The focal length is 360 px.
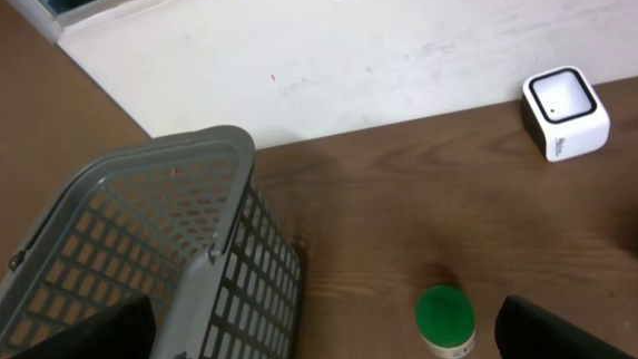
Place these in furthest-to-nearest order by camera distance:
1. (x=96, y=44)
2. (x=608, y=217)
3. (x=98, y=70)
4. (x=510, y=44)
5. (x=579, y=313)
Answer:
(x=98, y=70) > (x=96, y=44) > (x=510, y=44) > (x=608, y=217) > (x=579, y=313)

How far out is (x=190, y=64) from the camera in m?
0.678

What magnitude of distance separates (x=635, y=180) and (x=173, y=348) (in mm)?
735

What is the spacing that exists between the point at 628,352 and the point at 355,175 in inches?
17.72

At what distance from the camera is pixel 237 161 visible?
400 mm

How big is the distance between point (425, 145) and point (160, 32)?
0.513 meters

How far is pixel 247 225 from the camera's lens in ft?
1.294

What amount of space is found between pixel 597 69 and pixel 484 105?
180 millimetres

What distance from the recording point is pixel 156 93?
0.741 metres

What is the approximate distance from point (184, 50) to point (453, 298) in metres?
0.595

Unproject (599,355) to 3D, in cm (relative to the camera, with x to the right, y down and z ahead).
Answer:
(4.9, 3.1, 6.2)

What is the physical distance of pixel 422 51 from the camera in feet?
1.999

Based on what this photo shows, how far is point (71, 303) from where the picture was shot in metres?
0.461

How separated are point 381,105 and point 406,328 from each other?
0.410m

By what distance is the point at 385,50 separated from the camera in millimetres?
615

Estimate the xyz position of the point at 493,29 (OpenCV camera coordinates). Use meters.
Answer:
(0.275, -0.235, 0.566)

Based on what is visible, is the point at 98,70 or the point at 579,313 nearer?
the point at 579,313

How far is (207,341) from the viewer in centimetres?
31.0

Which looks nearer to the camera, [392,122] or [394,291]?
[394,291]

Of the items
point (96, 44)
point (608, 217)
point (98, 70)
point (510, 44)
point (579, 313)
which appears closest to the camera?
point (579, 313)

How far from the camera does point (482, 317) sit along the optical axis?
1.525 feet

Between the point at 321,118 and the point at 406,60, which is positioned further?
the point at 321,118

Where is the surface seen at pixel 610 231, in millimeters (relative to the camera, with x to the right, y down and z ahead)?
(390, 69, 473)
